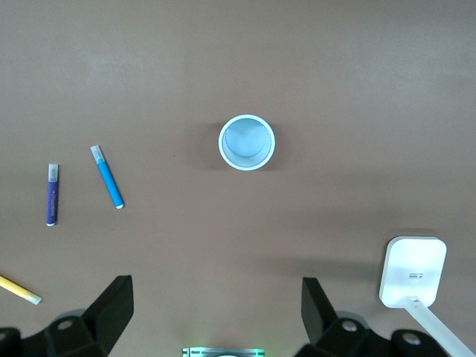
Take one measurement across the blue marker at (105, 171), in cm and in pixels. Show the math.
Actual size ≈ 13.3 cm
Endpoints: (94, 145), (120, 208)
Size in the image = √((120 - 94)² + (208 - 145)²) = 68 px
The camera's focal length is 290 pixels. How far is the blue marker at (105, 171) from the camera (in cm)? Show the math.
Depth = focal length · actual size / size in the image = 290 · 13.3 / 68 = 56.7 cm
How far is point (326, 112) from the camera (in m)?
0.543
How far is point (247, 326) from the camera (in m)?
0.662
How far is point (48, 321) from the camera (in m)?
0.661
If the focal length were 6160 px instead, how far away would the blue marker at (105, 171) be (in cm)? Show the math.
Depth = focal length · actual size / size in the image = 6160 · 13.3 / 68 = 1204.8 cm
